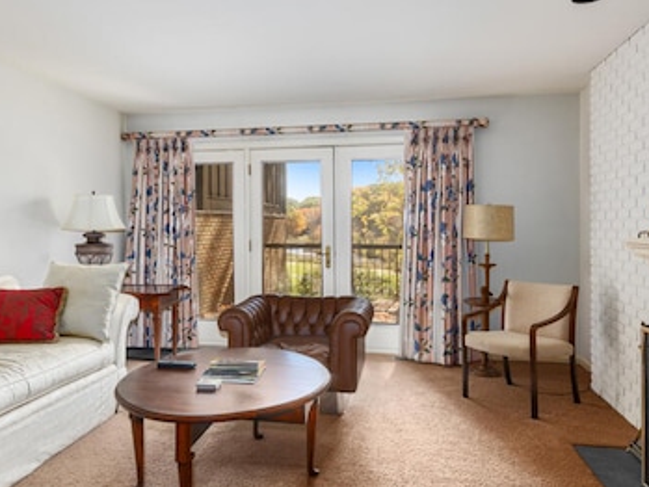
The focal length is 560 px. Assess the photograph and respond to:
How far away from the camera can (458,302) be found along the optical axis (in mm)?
5103

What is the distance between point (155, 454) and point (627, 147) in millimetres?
3385

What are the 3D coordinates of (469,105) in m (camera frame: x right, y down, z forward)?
(1.30, -1.26, 5.18)

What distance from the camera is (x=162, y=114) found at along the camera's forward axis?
5.57m

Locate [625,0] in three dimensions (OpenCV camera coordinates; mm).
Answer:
(1561, -1272, 3029)

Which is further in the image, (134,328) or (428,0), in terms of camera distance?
(134,328)

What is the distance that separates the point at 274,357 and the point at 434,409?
1325 mm

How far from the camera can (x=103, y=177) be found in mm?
5242

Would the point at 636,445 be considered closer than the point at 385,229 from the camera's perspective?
Yes

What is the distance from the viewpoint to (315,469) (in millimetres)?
2843

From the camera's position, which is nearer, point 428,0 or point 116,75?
point 428,0

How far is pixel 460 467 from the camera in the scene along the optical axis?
2.96m

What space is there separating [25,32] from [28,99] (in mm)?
1054

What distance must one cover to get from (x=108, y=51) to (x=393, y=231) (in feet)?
9.68

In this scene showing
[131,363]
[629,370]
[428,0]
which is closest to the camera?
[428,0]

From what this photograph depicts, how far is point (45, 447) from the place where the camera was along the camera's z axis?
2.85 meters

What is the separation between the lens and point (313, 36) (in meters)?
3.42

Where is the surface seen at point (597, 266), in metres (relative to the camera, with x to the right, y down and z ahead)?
(1.96, 0.16, 4.22)

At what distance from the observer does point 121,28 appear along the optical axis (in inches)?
125

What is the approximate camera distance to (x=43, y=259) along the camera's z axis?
14.5ft

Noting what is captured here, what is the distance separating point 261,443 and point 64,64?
2955mm

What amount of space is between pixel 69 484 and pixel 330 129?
11.9ft

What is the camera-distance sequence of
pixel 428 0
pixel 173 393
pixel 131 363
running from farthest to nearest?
1. pixel 131 363
2. pixel 428 0
3. pixel 173 393
